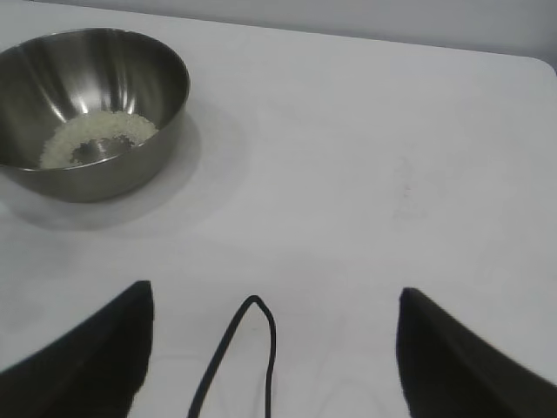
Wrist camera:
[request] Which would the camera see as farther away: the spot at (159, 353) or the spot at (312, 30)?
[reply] the spot at (312, 30)
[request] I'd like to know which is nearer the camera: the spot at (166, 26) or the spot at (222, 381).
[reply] the spot at (222, 381)
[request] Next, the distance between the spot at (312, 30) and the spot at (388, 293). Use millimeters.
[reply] 501 millimetres
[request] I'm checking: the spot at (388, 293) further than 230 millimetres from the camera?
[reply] yes
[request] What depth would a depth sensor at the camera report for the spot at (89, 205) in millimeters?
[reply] 428 millimetres
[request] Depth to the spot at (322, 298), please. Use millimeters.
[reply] 366 millimetres
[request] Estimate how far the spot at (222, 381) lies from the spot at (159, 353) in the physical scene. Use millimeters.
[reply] 52 millimetres
